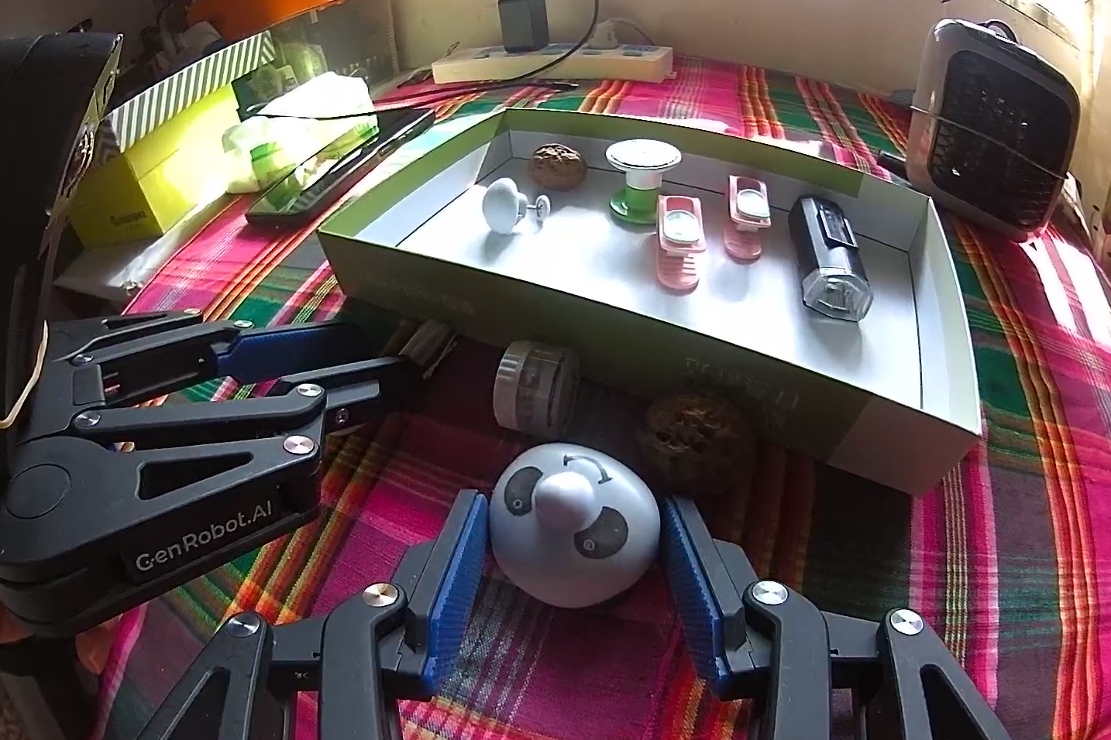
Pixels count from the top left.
1. Edge to edge, how wide is the panda-faced dome?
About 4.1 centimetres
2. distance camera the panda-faced dome
About 10.6 centimetres
3. 4 centimetres wide hole, the round white jar pass or not
Reply YES or NO.
YES
